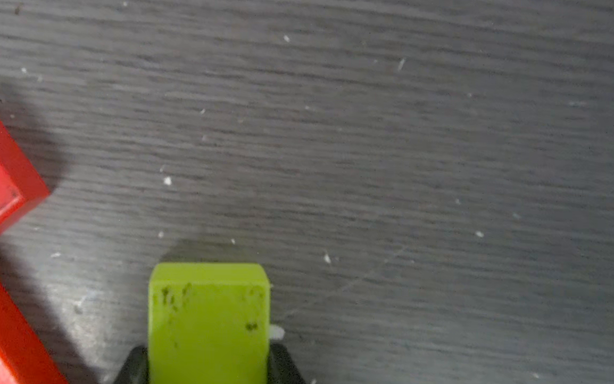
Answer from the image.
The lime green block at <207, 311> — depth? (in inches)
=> Approximately 3.3 inches.
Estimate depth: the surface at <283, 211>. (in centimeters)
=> 10.1 centimeters.
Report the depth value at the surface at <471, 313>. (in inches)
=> Roughly 4.6 inches.
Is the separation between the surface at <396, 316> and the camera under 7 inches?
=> yes
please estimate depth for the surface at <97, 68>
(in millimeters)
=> Approximately 83 millimeters.
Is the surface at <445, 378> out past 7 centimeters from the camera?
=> yes
